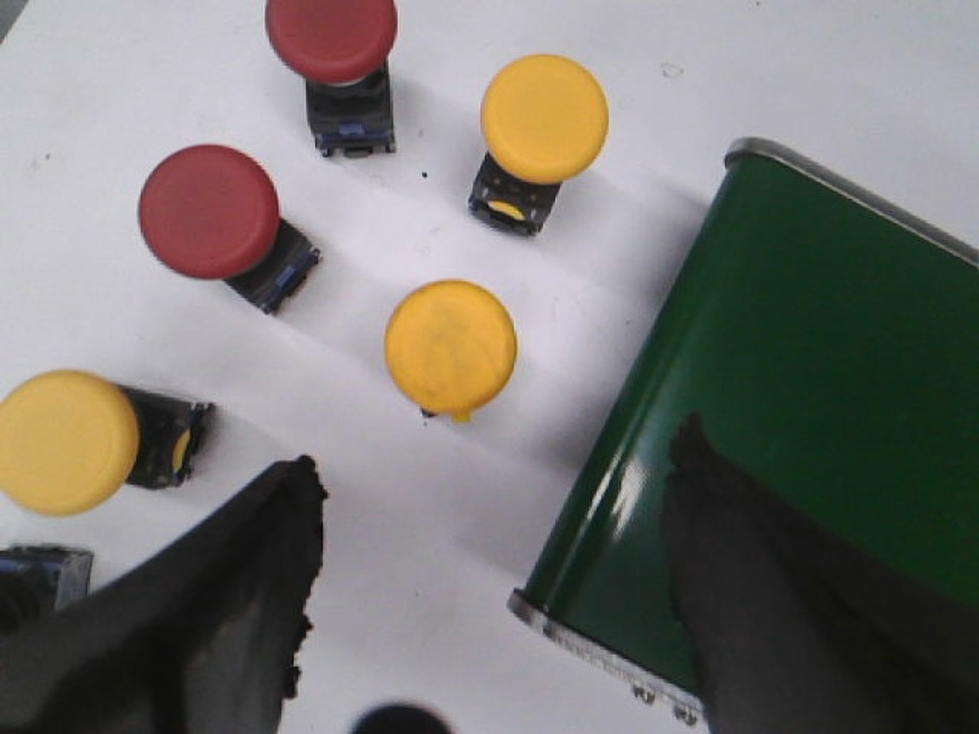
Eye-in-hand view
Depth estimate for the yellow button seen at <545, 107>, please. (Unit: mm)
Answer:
about 222 mm
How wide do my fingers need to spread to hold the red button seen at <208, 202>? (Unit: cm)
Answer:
about 3.8 cm
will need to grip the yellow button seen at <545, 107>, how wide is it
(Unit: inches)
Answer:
about 1.5 in
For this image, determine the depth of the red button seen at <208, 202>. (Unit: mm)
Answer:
about 212 mm
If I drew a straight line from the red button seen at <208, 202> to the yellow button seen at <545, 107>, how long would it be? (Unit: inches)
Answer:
about 4.0 in
